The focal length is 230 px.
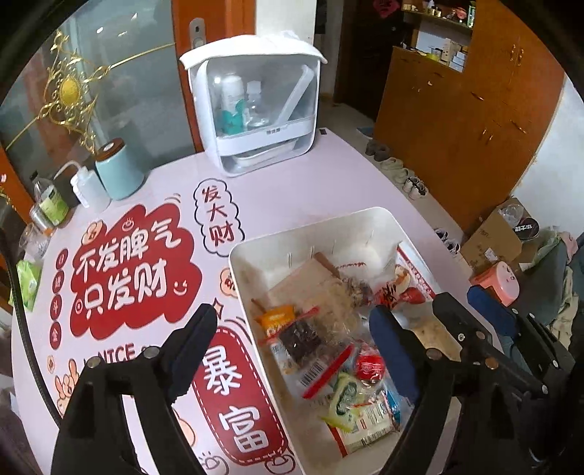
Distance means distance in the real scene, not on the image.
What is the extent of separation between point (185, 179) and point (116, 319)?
0.356 metres

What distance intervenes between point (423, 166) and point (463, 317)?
193.0 cm

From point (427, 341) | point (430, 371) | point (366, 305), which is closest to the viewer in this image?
point (430, 371)

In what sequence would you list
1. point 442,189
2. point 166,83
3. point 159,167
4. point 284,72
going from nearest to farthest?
1. point 284,72
2. point 166,83
3. point 159,167
4. point 442,189

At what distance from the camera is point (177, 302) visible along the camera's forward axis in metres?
0.321

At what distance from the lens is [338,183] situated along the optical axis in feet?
1.602

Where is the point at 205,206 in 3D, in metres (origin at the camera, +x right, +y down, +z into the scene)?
(-0.176, -0.086, 0.438)

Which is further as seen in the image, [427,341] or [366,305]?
[366,305]

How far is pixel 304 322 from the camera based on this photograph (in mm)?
244

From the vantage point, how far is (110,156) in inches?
14.18

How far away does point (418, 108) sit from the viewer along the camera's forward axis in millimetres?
1346

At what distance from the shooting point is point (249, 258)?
308 millimetres

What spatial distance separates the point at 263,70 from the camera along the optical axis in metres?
0.335

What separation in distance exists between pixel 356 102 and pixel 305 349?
10.476ft

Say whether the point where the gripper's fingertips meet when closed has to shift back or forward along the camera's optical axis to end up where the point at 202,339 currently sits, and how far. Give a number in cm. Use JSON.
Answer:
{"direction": "back", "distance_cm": 3.6}

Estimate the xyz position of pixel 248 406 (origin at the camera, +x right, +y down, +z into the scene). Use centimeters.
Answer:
(-5.6, 21.1, 24.3)

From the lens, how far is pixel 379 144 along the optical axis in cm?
184.8

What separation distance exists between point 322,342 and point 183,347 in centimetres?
19.3

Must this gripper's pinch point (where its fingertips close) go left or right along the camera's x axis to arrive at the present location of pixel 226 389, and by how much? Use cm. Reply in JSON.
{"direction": "left", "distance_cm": 8.7}

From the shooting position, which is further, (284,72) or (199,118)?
(199,118)

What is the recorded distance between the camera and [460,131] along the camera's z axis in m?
1.102

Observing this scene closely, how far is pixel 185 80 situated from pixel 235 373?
628mm

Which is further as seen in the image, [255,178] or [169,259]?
[255,178]

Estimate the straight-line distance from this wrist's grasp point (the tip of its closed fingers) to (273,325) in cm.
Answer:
13.9

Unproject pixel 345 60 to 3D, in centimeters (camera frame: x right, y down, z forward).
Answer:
(72.1, -247.4, 212.5)

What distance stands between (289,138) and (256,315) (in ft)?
1.244

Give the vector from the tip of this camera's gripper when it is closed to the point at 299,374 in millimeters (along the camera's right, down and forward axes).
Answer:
(10, 105, 90)
